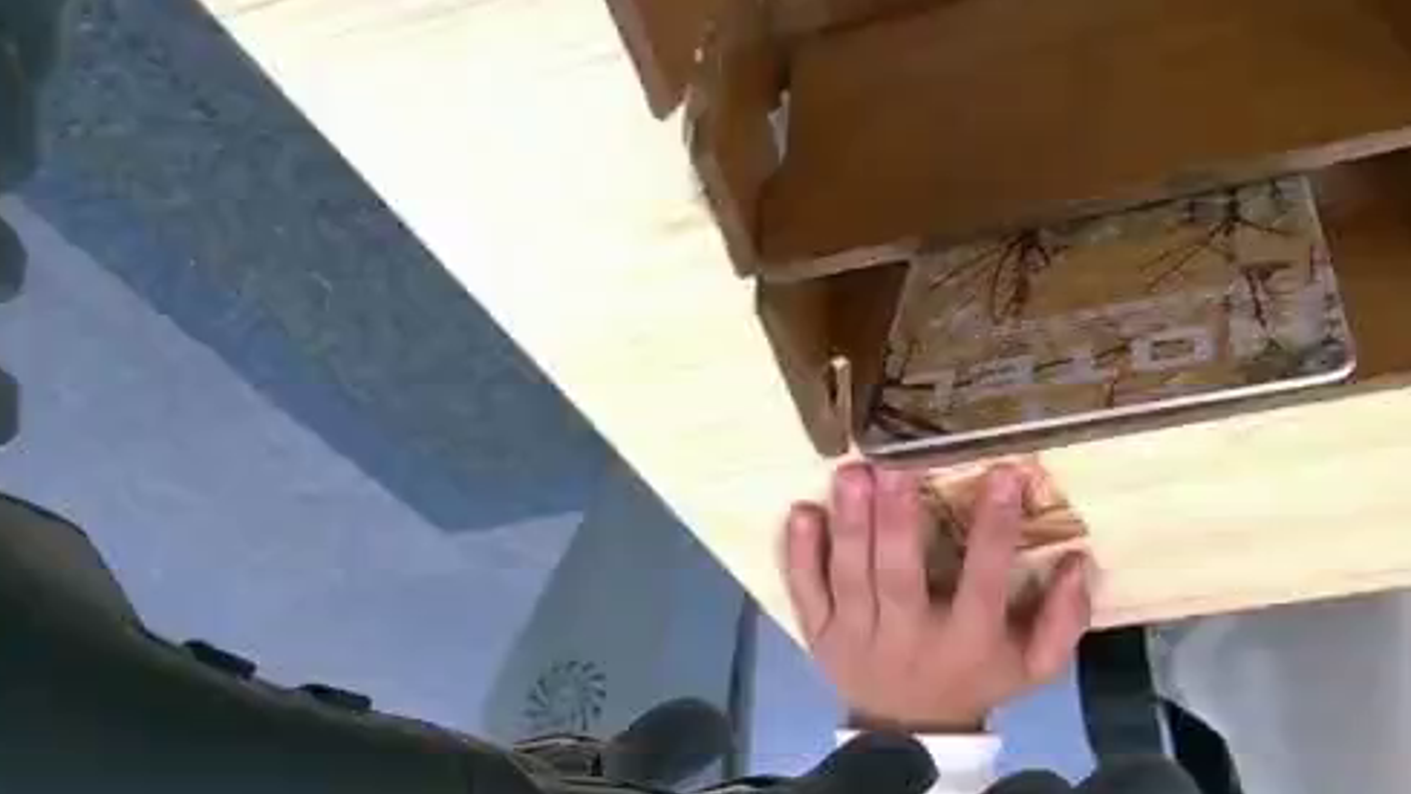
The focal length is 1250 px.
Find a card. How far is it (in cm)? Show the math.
Location: (1109, 313)
Opposite edges: (883, 357), (1334, 274)
Apparent size = sqrt((1334 - 883)**2 + (357 - 274)**2) = 459 px
Real size ~ 5.5 cm
Depth = focal length * real size / apparent size = 1250 * 5.5 / 459 = 15.0 cm
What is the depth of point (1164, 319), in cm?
14.8
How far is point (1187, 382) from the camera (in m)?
0.136
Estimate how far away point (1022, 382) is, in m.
0.147
